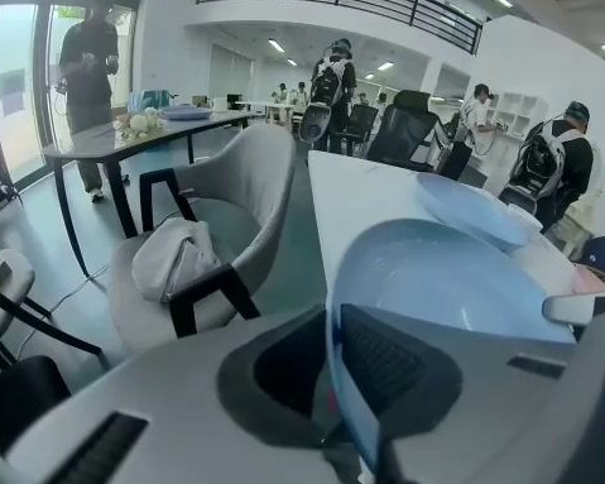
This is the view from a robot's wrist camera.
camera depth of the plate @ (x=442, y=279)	129 millimetres
